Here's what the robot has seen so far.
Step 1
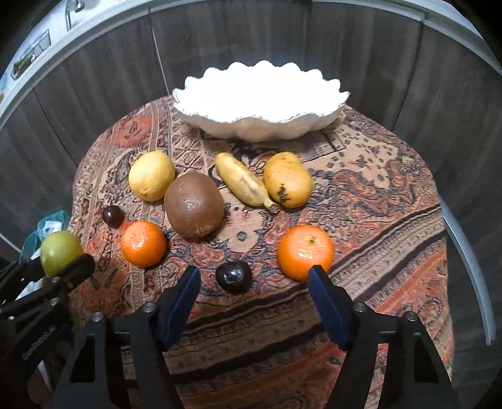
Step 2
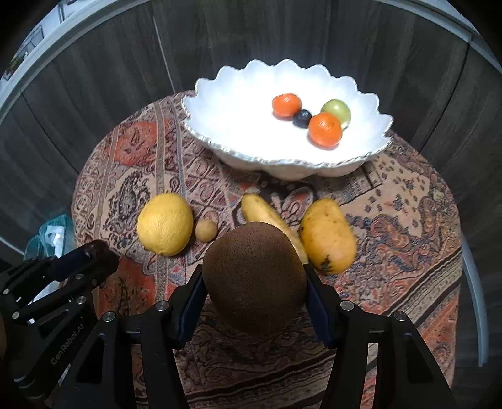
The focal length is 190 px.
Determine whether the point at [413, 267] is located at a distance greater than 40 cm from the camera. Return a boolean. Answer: False
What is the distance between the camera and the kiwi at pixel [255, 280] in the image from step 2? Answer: Approximately 8.7 cm
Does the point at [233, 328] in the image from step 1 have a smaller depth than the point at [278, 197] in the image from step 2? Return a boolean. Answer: True
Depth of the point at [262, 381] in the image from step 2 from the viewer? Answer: Approximately 12.6 cm
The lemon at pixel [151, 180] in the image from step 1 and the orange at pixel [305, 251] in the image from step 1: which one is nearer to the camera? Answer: The orange
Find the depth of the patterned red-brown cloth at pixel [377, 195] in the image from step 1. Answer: Approximately 20.7 cm
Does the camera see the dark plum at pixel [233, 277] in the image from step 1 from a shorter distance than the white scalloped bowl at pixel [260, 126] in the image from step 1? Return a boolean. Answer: True
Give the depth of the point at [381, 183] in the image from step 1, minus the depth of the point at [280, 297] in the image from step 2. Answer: 13.0 cm
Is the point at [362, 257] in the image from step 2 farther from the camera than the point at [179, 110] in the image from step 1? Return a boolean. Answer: False
